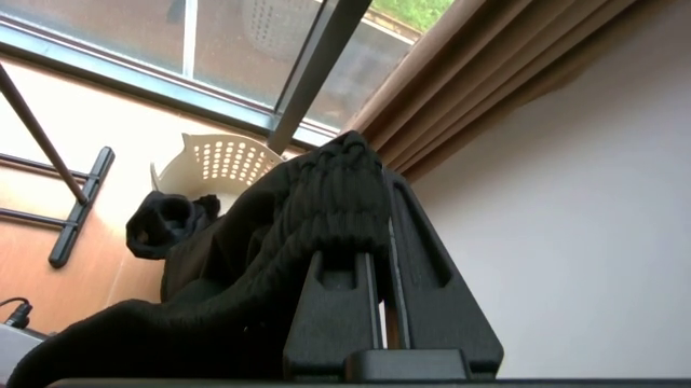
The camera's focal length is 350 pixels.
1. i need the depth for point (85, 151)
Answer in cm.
114.0 cm
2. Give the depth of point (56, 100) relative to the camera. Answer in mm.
1156 mm
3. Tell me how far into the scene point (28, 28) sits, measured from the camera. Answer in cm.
116.1 cm
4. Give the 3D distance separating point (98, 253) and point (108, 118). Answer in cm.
47.4 cm
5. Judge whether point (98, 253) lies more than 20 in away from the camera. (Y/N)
Y
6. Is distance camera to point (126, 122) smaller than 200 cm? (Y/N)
Y
